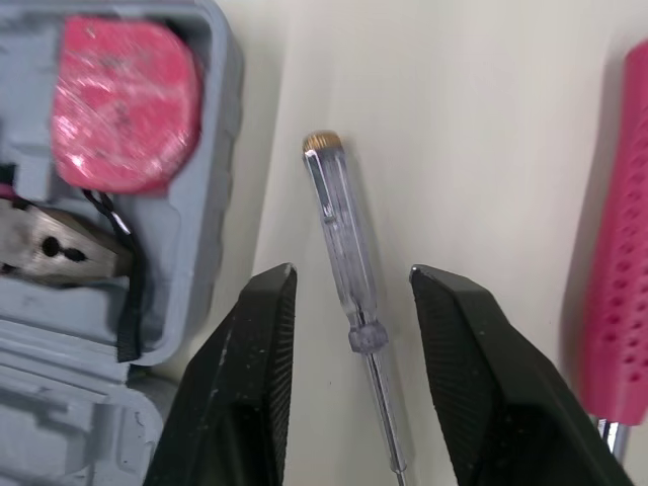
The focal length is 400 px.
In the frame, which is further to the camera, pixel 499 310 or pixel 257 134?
pixel 257 134

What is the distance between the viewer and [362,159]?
5.06 inches

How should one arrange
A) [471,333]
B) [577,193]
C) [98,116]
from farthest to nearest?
[98,116] > [577,193] > [471,333]

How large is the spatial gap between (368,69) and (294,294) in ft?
0.262

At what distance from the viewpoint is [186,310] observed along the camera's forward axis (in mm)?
124

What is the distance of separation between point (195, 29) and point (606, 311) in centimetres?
14.8

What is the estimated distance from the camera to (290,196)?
0.133m

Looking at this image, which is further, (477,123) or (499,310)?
(477,123)

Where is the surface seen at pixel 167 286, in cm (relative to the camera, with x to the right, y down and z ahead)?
(-5.4, 1.3, 13.6)

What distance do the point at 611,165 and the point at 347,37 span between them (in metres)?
0.089

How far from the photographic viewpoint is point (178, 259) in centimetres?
12.5

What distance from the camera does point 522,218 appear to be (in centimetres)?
11.8

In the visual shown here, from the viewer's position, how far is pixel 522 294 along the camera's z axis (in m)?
0.117

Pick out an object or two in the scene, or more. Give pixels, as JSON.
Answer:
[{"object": "clear-handled screwdriver", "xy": [338, 218]}]

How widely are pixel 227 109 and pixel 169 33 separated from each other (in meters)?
0.031

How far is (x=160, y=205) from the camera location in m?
0.139

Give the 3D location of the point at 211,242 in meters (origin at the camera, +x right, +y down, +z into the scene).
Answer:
(-0.037, -0.001, 0.132)

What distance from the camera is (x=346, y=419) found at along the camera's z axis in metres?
0.127
